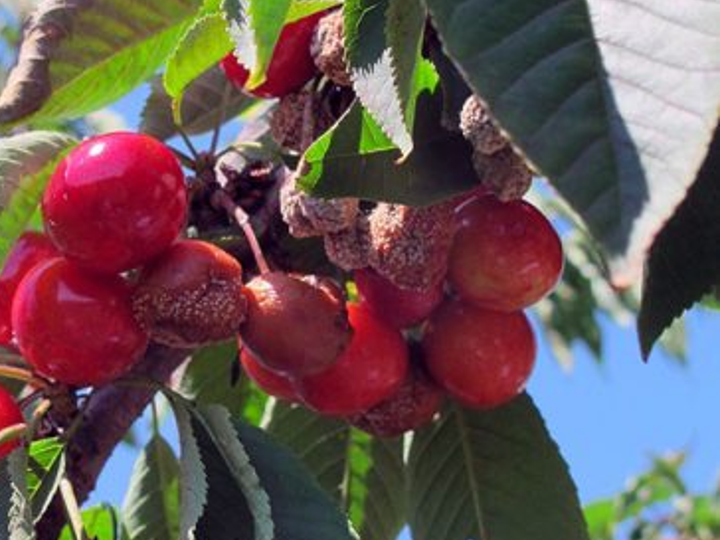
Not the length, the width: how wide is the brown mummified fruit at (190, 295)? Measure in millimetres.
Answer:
17 mm
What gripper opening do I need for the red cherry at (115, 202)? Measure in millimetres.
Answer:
23 mm
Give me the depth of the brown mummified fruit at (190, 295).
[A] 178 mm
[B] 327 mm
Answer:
[B]
